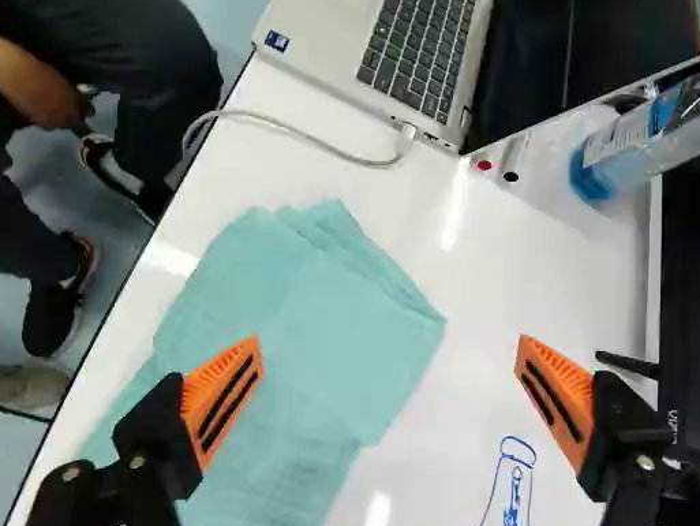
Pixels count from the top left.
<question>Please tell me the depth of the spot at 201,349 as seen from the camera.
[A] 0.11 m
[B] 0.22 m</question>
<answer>B</answer>
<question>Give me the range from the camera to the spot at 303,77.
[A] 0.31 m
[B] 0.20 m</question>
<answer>A</answer>
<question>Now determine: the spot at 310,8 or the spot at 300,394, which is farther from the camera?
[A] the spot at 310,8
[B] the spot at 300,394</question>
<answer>A</answer>
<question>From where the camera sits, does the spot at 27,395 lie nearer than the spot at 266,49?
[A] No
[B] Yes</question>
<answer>A</answer>
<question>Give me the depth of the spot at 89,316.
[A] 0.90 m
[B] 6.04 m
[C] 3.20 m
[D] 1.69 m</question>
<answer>A</answer>
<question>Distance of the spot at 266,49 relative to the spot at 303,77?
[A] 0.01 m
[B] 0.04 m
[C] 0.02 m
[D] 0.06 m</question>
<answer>B</answer>
